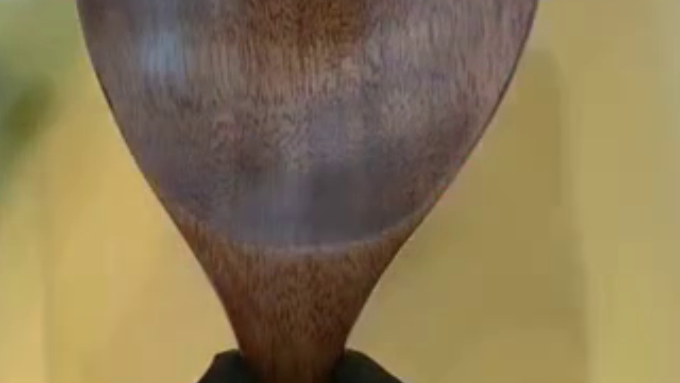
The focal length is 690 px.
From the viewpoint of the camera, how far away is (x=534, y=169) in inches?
8.29

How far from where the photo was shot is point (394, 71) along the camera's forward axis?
0.09 m

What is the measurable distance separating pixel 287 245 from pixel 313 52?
2.4cm

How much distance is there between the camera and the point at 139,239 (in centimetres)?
22.1

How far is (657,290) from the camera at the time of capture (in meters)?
0.20

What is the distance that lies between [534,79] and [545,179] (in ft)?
0.10

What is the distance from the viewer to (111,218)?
0.730 feet

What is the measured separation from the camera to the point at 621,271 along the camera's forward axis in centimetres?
20.4

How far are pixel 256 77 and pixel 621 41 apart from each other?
0.16 meters

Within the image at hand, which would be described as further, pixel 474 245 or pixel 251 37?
pixel 474 245

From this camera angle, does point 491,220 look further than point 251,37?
Yes

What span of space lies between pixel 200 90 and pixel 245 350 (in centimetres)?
3.5

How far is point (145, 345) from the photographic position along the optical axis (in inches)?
8.47

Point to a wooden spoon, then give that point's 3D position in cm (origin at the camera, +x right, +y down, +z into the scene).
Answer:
(300, 101), at (-0.5, -1.1, 8.8)

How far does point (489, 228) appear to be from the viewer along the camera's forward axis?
0.687 feet

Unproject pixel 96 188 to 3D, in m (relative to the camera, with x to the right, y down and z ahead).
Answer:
(-0.082, -0.001, 0.224)

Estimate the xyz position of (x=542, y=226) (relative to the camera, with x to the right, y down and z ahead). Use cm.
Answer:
(5.6, 1.1, 20.8)
